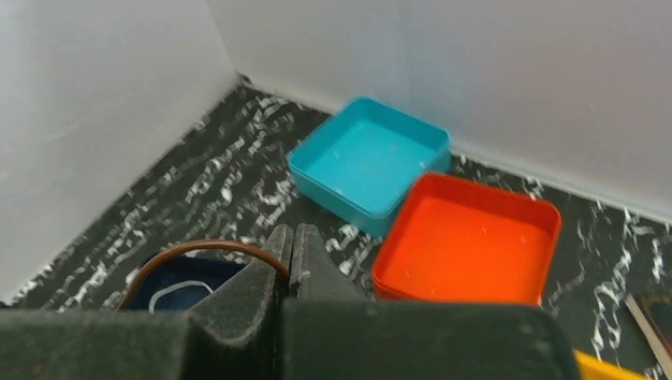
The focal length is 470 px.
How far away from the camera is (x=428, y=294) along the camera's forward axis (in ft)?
1.945

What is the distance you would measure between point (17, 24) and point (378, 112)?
21.09 inches

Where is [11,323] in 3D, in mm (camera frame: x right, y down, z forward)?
(-23, 10, 32)

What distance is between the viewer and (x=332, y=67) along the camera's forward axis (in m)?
0.797

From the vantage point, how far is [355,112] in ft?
2.567

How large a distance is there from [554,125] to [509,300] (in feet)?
0.796

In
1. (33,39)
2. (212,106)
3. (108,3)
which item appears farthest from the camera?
(212,106)

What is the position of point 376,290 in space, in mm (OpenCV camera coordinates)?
(49, 122, 573)

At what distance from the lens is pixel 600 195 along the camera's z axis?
0.647 m

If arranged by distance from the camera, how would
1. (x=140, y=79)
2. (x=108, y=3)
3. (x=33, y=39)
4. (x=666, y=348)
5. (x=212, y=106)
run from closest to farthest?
(x=666, y=348), (x=33, y=39), (x=108, y=3), (x=140, y=79), (x=212, y=106)

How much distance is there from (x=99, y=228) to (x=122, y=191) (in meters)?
0.077

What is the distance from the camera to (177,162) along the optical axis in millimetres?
823

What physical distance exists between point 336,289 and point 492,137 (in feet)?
2.197

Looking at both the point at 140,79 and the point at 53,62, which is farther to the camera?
the point at 140,79

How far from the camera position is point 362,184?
724 mm

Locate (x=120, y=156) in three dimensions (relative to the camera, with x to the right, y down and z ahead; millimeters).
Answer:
(-384, -60, 812)

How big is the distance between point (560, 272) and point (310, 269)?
1.870 feet

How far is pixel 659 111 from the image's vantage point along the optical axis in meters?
0.540

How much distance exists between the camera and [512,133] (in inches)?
26.76

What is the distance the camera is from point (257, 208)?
0.728m

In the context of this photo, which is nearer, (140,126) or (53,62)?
(53,62)

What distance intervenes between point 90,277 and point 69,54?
338mm

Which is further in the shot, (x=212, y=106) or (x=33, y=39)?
(x=212, y=106)
